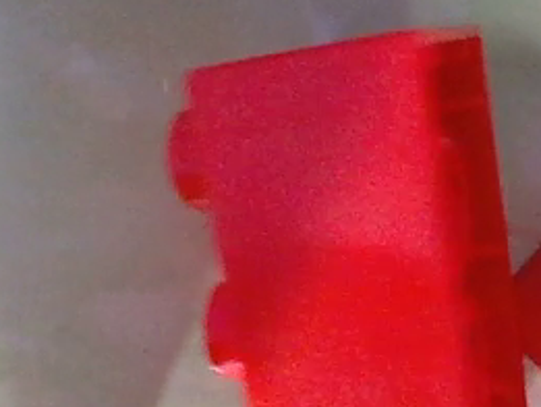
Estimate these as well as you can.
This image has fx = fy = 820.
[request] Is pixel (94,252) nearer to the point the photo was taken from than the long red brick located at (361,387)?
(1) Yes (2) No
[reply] (2) No
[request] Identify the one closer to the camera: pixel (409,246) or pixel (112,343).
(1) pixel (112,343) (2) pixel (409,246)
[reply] (2) pixel (409,246)
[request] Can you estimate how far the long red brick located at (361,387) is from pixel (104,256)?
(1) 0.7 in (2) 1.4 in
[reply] (2) 1.4 in
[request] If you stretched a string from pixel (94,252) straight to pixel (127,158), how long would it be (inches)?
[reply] 0.4 in
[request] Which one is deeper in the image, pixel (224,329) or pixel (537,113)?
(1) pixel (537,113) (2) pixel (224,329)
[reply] (1) pixel (537,113)
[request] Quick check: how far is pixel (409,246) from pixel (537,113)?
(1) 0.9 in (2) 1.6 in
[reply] (2) 1.6 in
